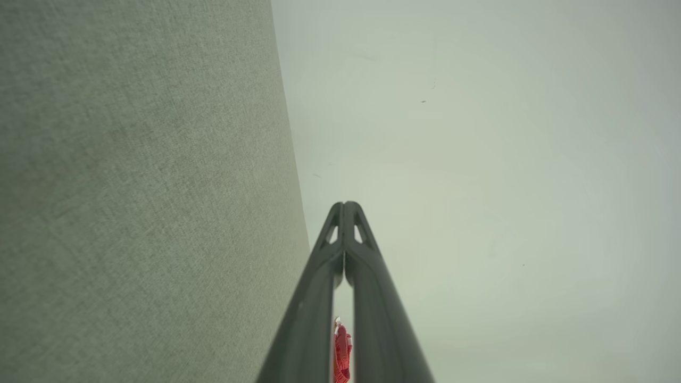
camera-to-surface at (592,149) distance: 17.2 inches.
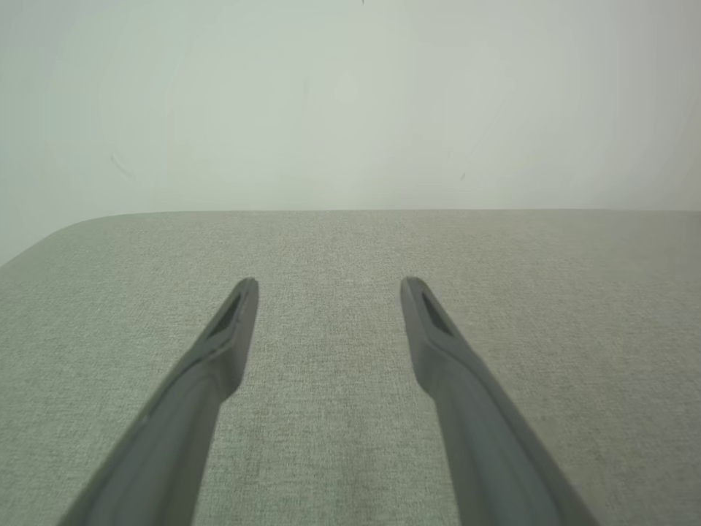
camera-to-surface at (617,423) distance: 8.2 inches.
